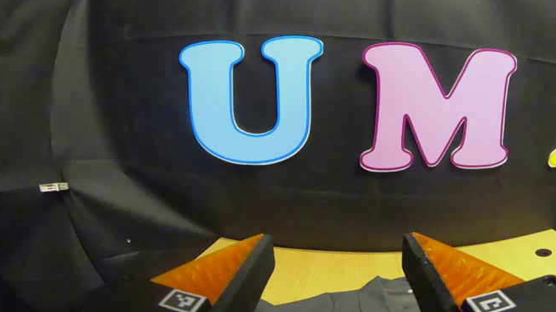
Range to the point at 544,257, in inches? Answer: 16.5 inches
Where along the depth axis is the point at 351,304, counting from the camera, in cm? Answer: 49.8 centimeters
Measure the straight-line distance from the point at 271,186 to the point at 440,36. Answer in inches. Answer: 21.6 inches
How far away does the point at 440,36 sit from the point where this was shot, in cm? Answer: 43.2 centimeters
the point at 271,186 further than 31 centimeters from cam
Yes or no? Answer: Yes
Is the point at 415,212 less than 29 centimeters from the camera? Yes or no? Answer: No
